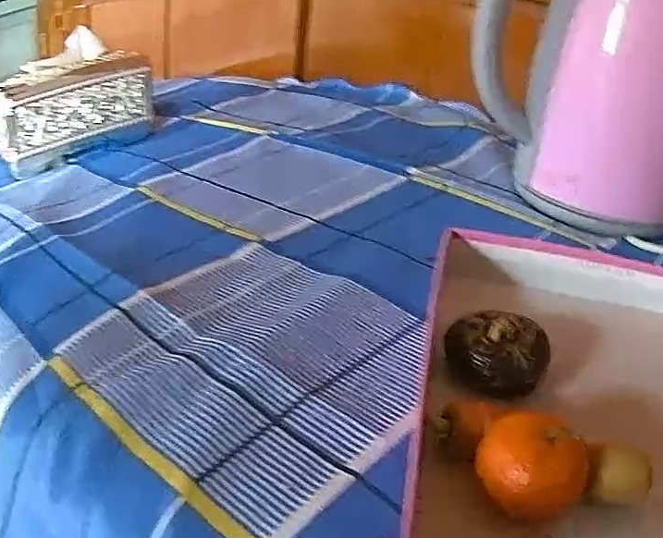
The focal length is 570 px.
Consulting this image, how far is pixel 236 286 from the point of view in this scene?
31.8cm

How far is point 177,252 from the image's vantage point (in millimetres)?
361

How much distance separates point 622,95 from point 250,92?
51.6 centimetres

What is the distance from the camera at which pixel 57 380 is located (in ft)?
0.828

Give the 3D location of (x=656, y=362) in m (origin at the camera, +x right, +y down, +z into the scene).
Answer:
(0.165, 0.042, 0.255)

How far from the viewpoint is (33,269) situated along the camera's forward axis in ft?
1.141

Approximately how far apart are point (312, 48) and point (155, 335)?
631 millimetres

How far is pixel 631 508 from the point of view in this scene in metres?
0.176

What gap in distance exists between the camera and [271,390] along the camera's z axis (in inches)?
9.31

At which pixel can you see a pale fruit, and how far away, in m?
[620,474], 0.167 m

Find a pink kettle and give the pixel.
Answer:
(614, 79)

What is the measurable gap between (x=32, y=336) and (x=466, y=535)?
250 millimetres

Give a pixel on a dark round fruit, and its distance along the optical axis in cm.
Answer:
(496,352), 22.4 cm

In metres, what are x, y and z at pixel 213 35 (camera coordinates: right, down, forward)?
(-0.219, -0.413, 0.920)

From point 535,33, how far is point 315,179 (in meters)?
0.310

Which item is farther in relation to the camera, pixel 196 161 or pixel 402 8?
pixel 402 8

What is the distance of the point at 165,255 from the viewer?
0.358 meters

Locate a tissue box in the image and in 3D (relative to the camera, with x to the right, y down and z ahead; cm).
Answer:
(73, 107), at (-26.9, -18.1, 53.4)

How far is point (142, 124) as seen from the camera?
593 millimetres

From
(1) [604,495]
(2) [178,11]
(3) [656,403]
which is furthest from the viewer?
(2) [178,11]

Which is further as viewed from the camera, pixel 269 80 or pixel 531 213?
pixel 269 80

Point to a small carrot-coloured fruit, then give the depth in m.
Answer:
[466, 426], 0.193 m
